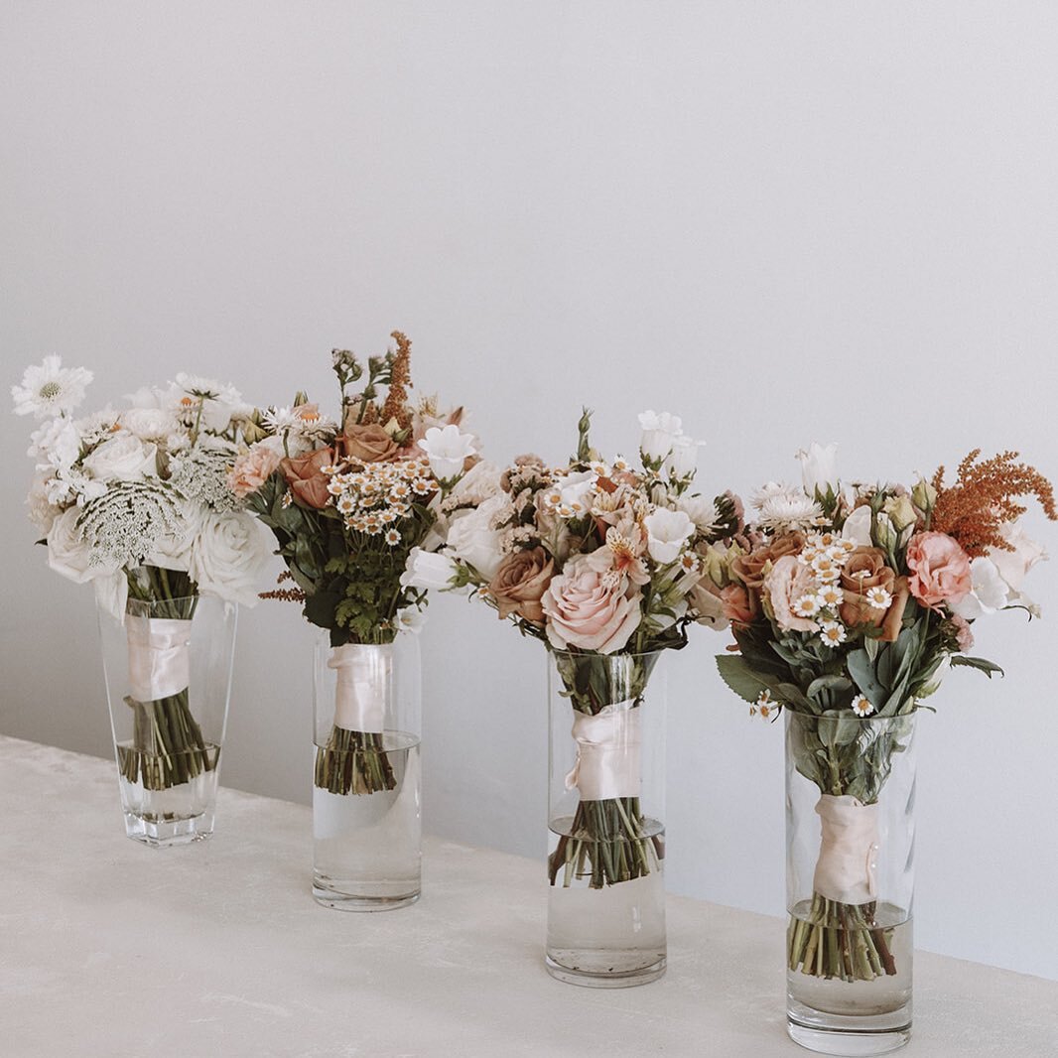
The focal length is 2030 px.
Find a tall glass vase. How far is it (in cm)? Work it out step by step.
Position in the image: (606, 820)
Endpoints: (606, 985), (609, 655)
Size in pixels = √((609 − 606)² + (985 − 655)²) = 330 px
Real size ≈ 23.5 cm
Depth = focal length × real size / size in pixels = 2030 × 23.5 / 330 = 144.6 cm
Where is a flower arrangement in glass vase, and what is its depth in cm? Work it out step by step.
Position in the image: (599, 643)
Endpoints: (583, 415), (621, 982)
Size in pixels = √((621 − 583)² + (982 − 415)²) = 568 px
Real size ≈ 39.9 cm
Depth = focal length × real size / size in pixels = 2030 × 39.9 / 568 = 142.6 cm
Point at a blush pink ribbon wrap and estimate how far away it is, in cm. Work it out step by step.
Position in the image: (847, 850)
Endpoints: (846, 796), (849, 902)
Size in pixels = √((849 − 846)² + (902 − 796)²) = 106 px
Real size ≈ 7.0 cm
Depth = focal length × real size / size in pixels = 2030 × 7.0 / 106 = 134.1 cm
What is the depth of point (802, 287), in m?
1.886
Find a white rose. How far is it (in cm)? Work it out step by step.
Position in the image: (230, 557)
Endpoints: (225, 601), (235, 511)
Size in pixels = √((235 − 225)² + (601 − 511)²) = 91 px
Real size ≈ 7.5 cm
Depth = focal length × real size / size in pixels = 2030 × 7.5 / 91 = 167.3 cm
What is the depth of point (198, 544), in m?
1.670
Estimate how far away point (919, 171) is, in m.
1.813
